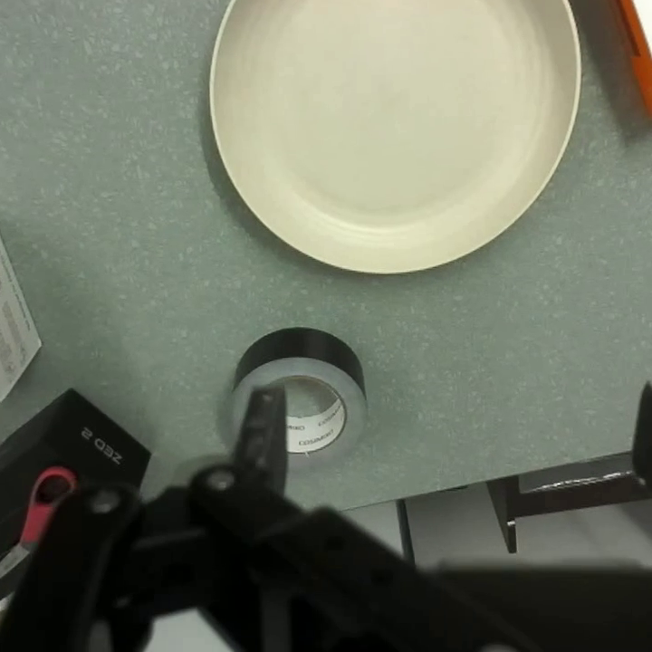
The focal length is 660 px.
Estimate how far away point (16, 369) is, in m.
0.535
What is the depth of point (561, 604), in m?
0.089
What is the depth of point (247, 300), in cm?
56.3
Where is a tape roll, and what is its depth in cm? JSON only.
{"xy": [302, 359], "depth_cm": 53.1}
